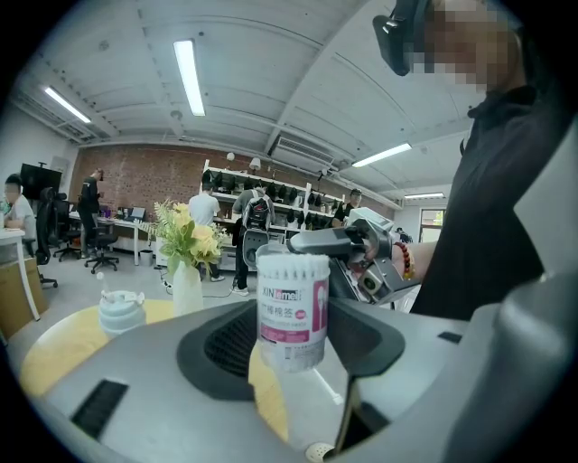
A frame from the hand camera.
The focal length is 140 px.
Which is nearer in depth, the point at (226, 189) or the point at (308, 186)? the point at (226, 189)
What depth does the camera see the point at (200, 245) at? 0.8ft
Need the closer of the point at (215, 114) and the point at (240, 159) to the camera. the point at (215, 114)
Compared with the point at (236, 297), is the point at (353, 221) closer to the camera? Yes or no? yes
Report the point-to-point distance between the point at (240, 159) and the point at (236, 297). 9.2ft
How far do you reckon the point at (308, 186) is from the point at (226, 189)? 5.4ft
